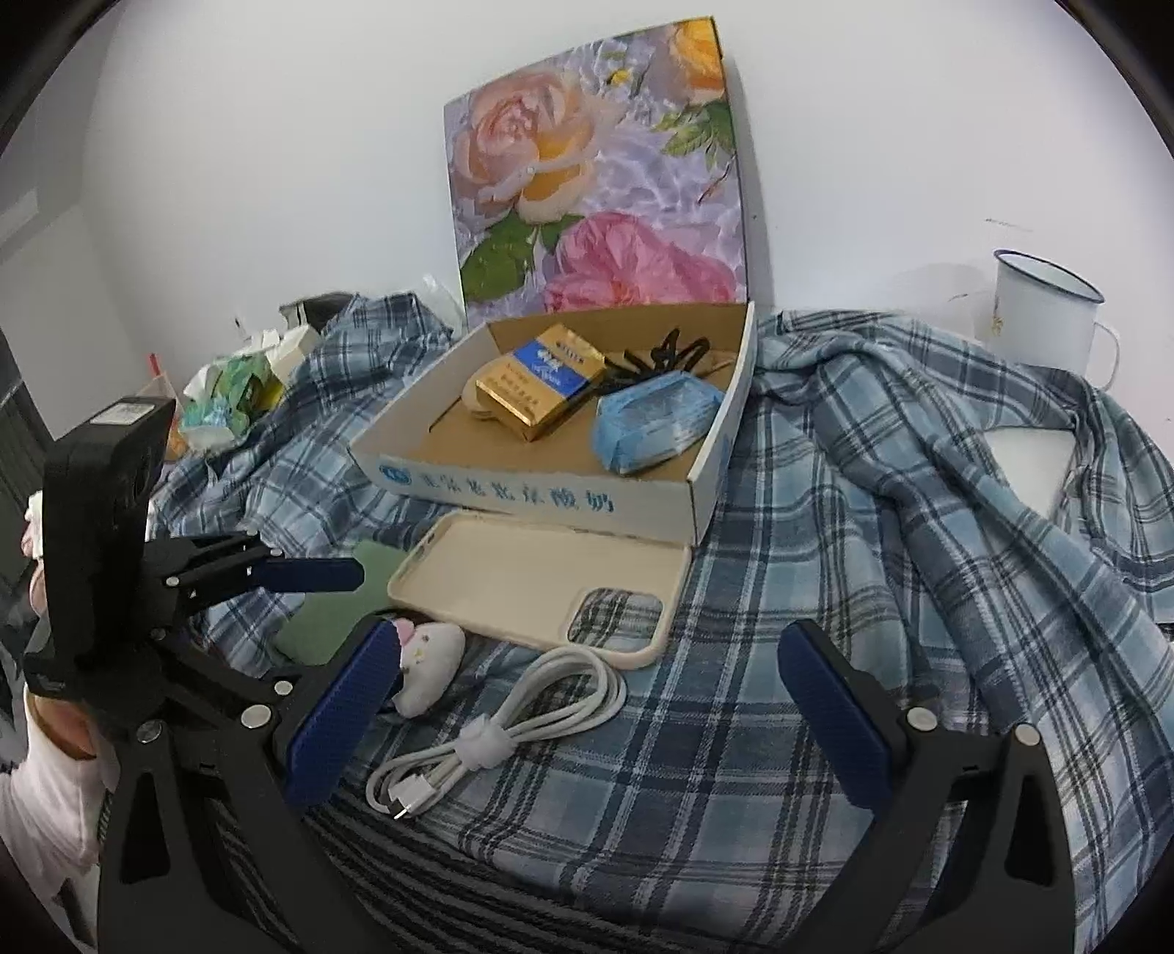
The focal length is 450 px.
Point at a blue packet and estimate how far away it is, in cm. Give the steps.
Position in the image: (650, 422)
Endpoints: (643, 382), (671, 457)
Size in the image = √((671 − 643)² + (457 − 382)²) = 80 px
True size ≈ 4.2 cm
Depth = focal length × true size / size in the image = 450 × 4.2 / 80 = 23.6 cm
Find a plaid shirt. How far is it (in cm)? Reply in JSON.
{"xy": [698, 820], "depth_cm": 11.8}
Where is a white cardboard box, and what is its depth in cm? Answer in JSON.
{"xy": [670, 501], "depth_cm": 17.8}
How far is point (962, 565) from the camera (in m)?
0.135
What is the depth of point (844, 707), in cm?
7.2
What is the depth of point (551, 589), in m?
0.207
